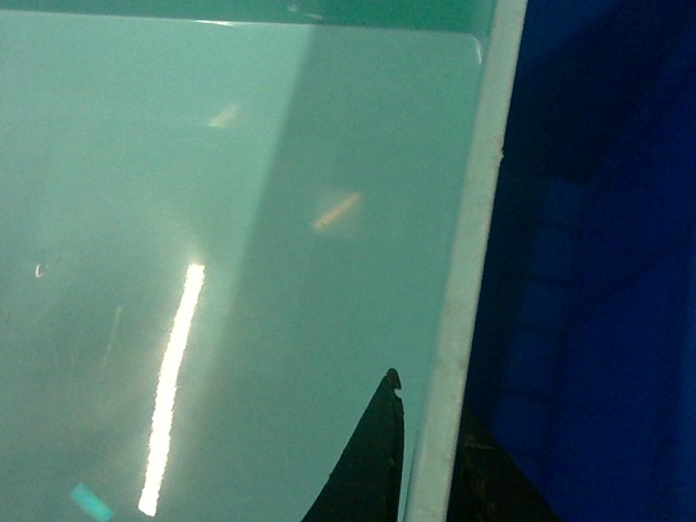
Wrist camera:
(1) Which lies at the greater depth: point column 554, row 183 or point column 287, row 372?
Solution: Point column 554, row 183
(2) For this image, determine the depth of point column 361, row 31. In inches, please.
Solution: 7.1 inches
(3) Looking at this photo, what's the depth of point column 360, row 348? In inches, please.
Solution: 6.2 inches
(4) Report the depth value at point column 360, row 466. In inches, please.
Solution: 2.9 inches
